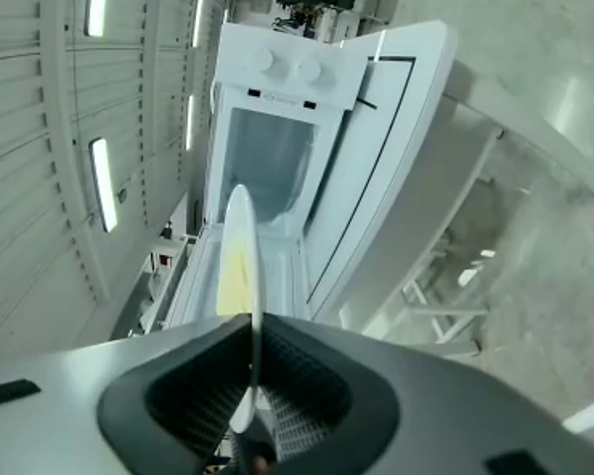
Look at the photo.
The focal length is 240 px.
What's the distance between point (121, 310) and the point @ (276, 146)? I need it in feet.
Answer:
13.1
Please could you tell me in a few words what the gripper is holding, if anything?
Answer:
A thin, pale plate-like object, seen edge-on
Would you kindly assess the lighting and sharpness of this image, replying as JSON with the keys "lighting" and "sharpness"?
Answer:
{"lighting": "bright, with glowing strip lights in view", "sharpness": "somewhat soft, with little fine detail"}
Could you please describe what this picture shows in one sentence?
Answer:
A wrist or hand-held camera looks past a gripper with dark, ridged fingers holding a thin, pale plate-like object edge-on, in front of a white appliance with two knobs and a glass panel in a large building with strip lights.
